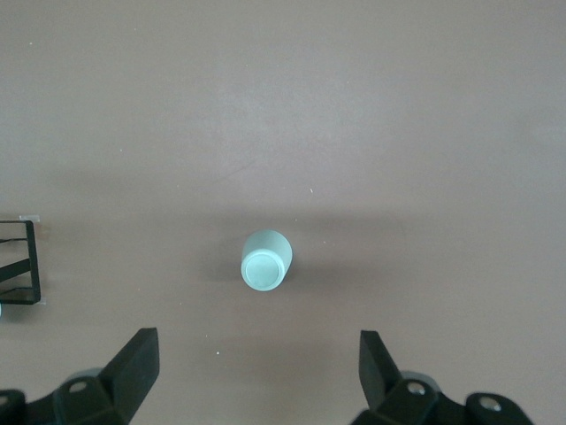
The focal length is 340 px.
In the direction the gripper is pointing, how far off is the light blue cup at (268, 252)? Use a full sentence.
Projected onto the approach axis, the distance from the fingertips to the light blue cup at (268, 252) comes to 26.9 cm.

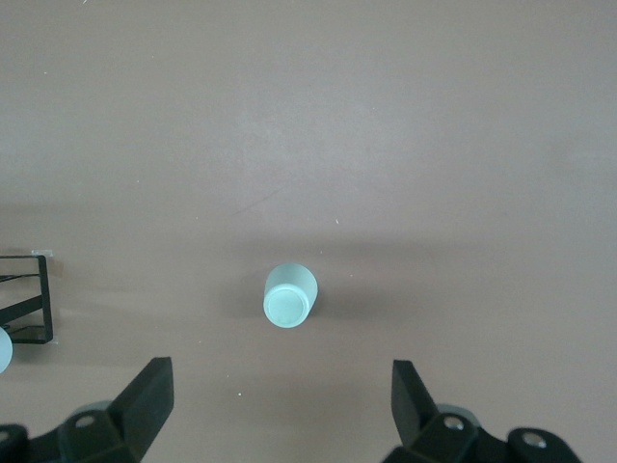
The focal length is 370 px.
In the direction the gripper is pointing, how far off is the light blue cup at (290, 294)? Use a full sentence.
Projected onto the approach axis, the distance from the fingertips to the light blue cup at (290, 294) comes to 27.9 cm.

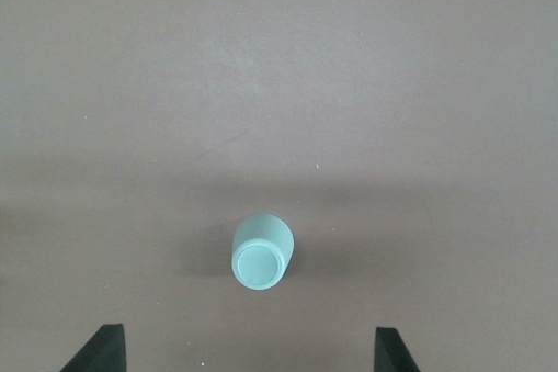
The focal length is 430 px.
In the direction the gripper is pointing, how far off is the light blue cup at (263, 240)? Use a full sentence.
Projected onto the approach axis, the distance from the fingertips to the light blue cup at (263, 240) comes to 27.5 cm.

